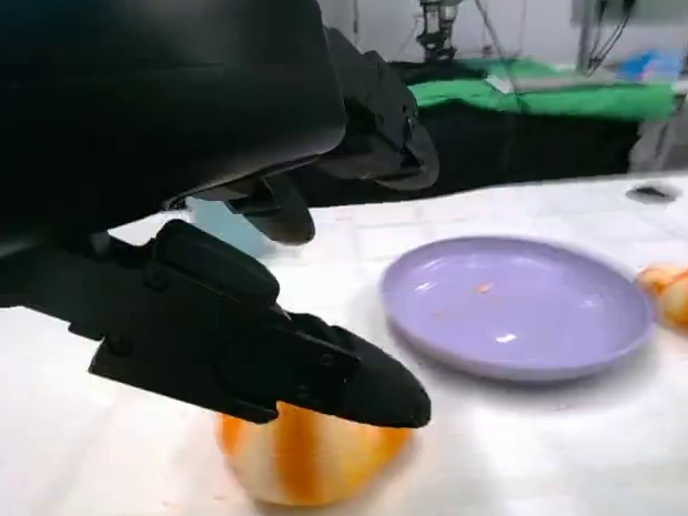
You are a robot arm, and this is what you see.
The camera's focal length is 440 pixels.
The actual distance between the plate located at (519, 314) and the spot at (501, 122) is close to 24.4 in.
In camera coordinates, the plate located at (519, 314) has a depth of 13.5 in.
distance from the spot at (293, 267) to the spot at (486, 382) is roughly 9.1 in
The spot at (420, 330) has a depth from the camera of 13.0 in.
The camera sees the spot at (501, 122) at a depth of 33.5 in.
